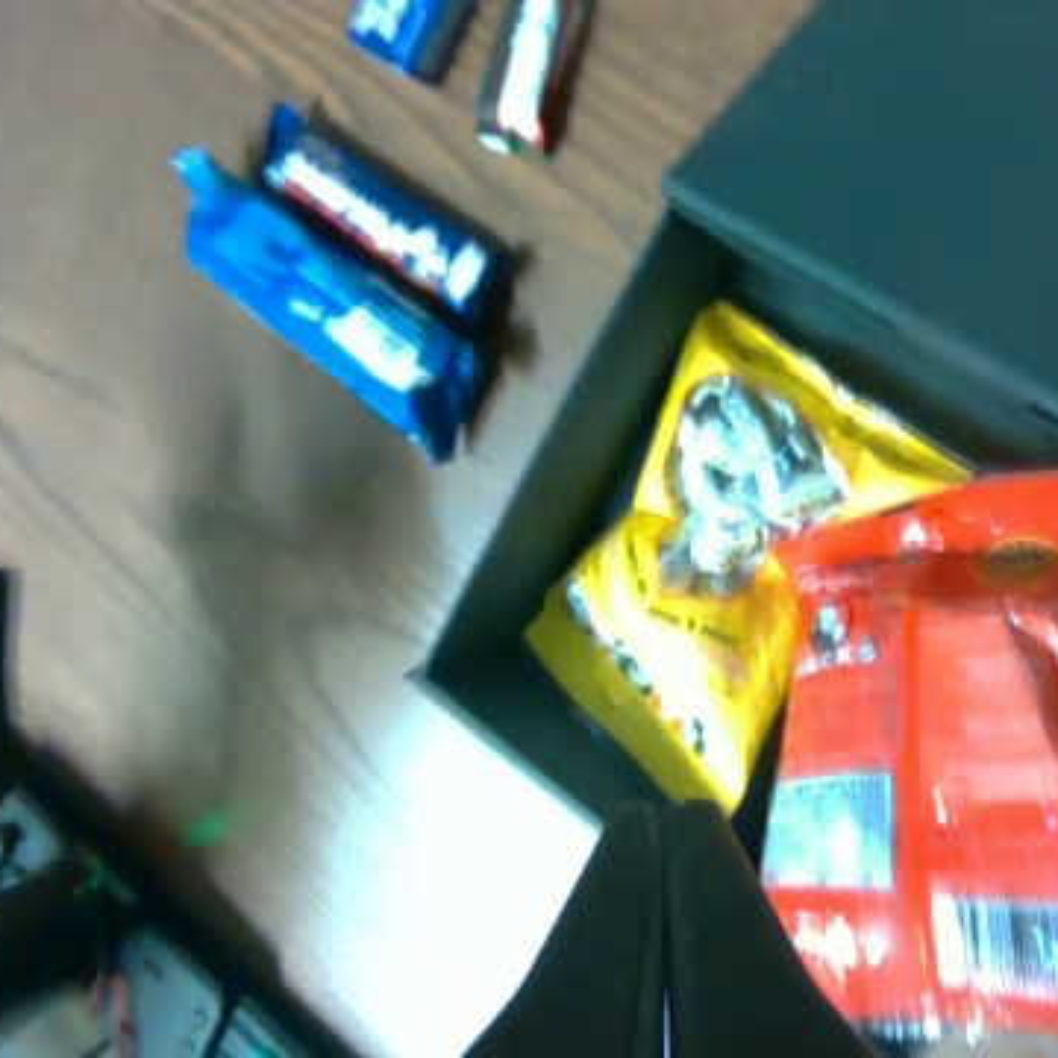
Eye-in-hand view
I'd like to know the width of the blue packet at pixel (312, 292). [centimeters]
about 4.1 cm
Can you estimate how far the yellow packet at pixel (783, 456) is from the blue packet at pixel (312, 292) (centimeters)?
about 21.4 cm
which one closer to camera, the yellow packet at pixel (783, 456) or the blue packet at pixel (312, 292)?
the yellow packet
